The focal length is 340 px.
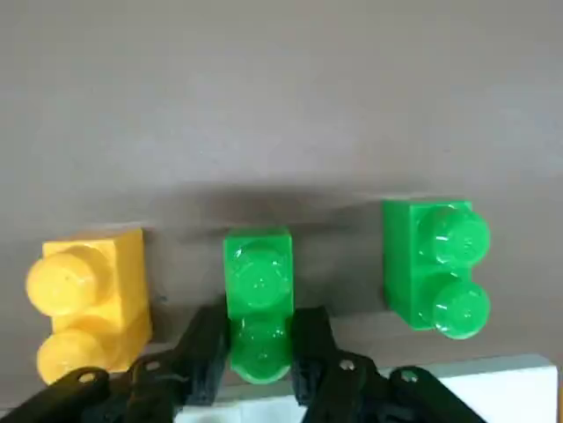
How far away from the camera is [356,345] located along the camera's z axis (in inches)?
8.00

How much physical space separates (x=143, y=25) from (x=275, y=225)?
126 mm

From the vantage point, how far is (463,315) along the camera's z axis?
0.492 feet

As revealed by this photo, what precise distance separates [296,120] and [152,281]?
0.392 ft

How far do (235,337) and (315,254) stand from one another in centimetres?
7.6

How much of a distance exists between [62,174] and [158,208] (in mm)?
53

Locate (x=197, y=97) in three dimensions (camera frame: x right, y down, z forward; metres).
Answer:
(-0.046, -0.063, 0.182)

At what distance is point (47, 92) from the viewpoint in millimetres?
175

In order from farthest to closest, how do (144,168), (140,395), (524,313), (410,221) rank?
(524,313)
(144,168)
(410,221)
(140,395)

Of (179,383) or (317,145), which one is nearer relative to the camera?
(179,383)

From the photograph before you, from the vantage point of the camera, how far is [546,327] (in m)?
0.212

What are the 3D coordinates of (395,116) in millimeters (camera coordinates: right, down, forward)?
(63, -56, 192)

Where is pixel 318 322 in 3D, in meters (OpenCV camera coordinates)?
(0.013, 0.041, 0.130)

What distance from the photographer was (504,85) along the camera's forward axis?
0.640 ft

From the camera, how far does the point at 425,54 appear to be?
19.0cm

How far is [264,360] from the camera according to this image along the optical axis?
0.438 ft

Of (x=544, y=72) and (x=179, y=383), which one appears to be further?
(x=544, y=72)

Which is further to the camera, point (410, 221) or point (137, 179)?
point (137, 179)

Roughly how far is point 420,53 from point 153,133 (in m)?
0.154

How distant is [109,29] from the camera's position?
0.175 metres

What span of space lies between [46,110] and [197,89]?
7.9 centimetres

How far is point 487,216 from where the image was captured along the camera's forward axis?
0.664ft

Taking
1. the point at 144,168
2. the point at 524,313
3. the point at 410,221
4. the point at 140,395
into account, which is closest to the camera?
the point at 140,395
